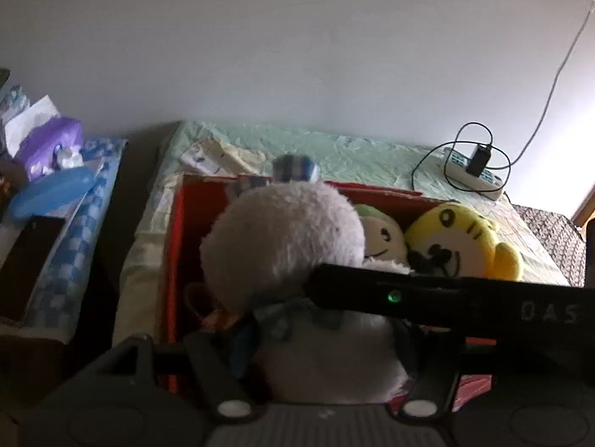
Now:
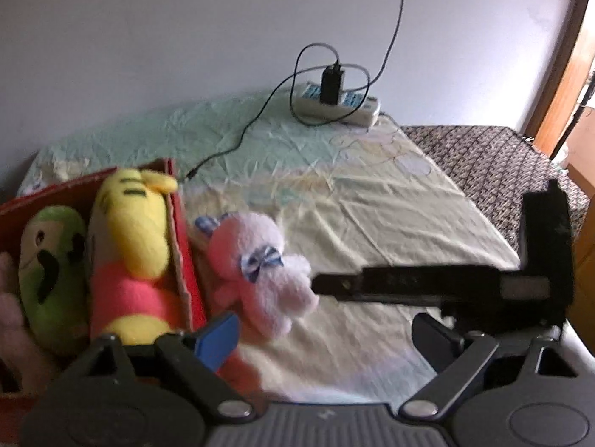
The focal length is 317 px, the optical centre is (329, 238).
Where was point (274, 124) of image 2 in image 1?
[432, 179]
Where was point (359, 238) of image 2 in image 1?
hidden
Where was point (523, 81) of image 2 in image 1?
[585, 178]
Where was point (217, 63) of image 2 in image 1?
[386, 107]
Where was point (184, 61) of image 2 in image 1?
[362, 94]
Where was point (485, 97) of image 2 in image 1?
[555, 187]
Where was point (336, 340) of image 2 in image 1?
hidden
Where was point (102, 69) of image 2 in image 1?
[287, 70]
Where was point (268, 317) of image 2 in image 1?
hidden
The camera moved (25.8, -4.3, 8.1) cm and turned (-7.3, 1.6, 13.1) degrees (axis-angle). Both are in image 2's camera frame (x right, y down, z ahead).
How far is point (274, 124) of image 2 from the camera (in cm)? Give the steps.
Match in image 1: (432, 179)
Lens distortion: too large to triangulate
Depth by eye ≈ 54.6 cm
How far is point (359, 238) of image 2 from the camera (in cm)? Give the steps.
Match in image 1: hidden, so can't triangulate
Depth by eye ≈ 38.3 cm
